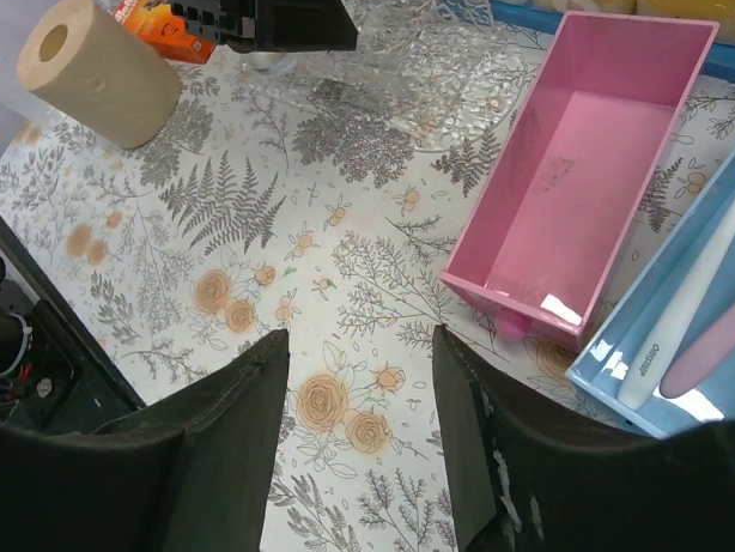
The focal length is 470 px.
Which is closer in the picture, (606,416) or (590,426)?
(590,426)

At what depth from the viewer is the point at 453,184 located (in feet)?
1.120

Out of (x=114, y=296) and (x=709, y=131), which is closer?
(x=709, y=131)

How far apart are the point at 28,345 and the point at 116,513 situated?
53.5 centimetres

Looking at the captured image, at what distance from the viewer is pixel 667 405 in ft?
0.808

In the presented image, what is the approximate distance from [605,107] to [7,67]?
63.5 centimetres

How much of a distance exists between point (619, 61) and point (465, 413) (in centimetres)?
26.4

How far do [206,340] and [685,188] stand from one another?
0.363 m

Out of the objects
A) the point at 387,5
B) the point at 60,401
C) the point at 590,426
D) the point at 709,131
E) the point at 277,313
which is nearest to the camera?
the point at 590,426

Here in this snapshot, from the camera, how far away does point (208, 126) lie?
1.551 ft

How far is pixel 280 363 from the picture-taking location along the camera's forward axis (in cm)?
13.3

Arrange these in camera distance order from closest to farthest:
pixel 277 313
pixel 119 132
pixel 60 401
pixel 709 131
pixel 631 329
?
pixel 631 329 → pixel 709 131 → pixel 277 313 → pixel 60 401 → pixel 119 132

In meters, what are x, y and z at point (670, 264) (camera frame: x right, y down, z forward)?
(0.159, -0.006, 0.246)

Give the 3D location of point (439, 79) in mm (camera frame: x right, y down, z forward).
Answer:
(57, -155, 371)

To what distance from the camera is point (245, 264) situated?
402mm

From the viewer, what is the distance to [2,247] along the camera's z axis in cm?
57.8

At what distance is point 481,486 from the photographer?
87 mm

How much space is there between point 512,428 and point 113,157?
0.574 m

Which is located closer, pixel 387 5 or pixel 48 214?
pixel 387 5

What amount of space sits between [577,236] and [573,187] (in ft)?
0.110

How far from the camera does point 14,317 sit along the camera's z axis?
1.582 feet

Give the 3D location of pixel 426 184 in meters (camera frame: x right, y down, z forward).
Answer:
(0.044, -0.067, 0.350)

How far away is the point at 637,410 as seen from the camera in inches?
9.75
